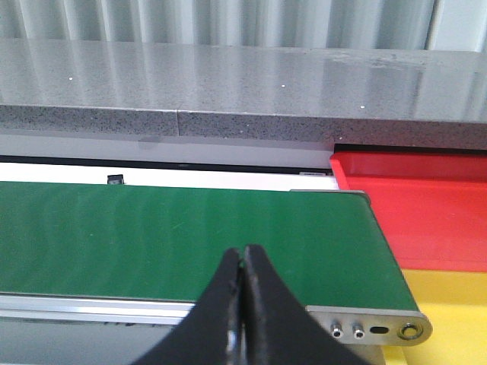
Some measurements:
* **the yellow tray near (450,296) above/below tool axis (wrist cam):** down 148 millimetres
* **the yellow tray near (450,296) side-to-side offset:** right 181 millimetres
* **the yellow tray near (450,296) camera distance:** 333 millimetres
